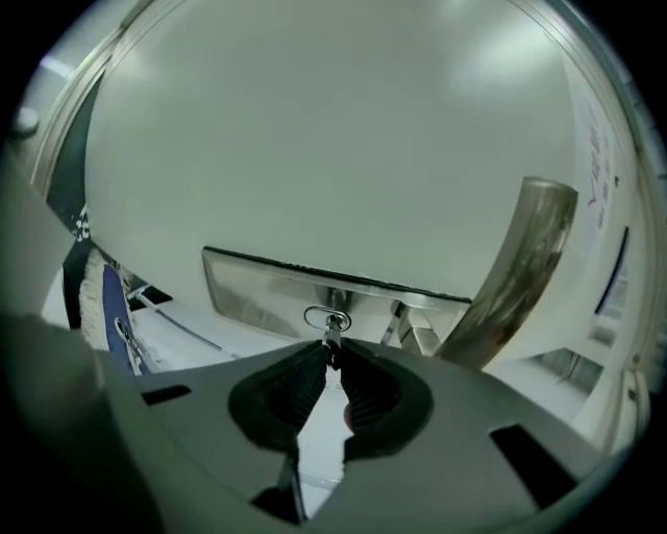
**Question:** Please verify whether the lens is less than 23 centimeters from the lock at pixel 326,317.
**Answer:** yes

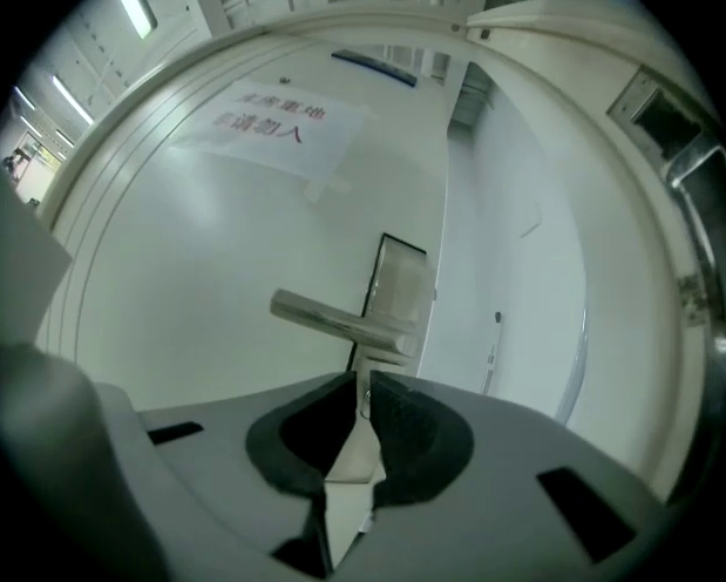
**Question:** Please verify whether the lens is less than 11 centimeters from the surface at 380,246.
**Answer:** no

